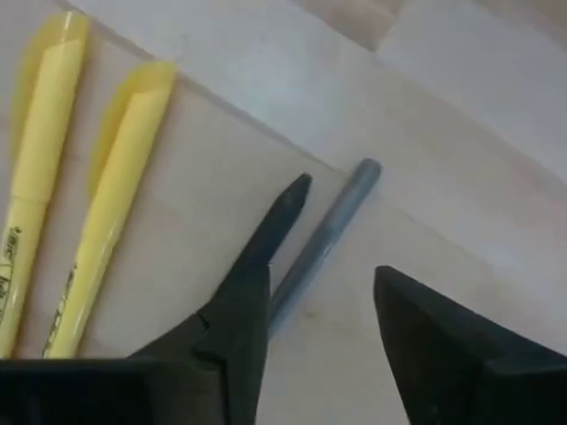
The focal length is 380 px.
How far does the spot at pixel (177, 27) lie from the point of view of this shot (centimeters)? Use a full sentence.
The spot at pixel (177, 27) lies at roughly 13.5 centimeters from the camera.

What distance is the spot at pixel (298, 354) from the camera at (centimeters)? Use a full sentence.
The spot at pixel (298, 354) is at a depth of 13.6 centimeters.

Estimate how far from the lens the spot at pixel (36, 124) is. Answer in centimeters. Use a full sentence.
Judging by eye, the spot at pixel (36, 124) is 12.2 centimeters from the camera.

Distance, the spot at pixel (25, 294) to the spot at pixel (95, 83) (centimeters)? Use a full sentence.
The distance of the spot at pixel (25, 294) from the spot at pixel (95, 83) is about 7.5 centimeters.

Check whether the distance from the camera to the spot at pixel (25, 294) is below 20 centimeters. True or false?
true

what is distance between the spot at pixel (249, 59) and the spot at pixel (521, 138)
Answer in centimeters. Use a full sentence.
The segment joining the spot at pixel (249, 59) and the spot at pixel (521, 138) has a length of 10.5 centimeters.

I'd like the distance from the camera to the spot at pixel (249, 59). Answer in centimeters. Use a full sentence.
From where the picture was taken, the spot at pixel (249, 59) is about 13.7 centimeters away.

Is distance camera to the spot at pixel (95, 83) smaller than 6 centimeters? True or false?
false

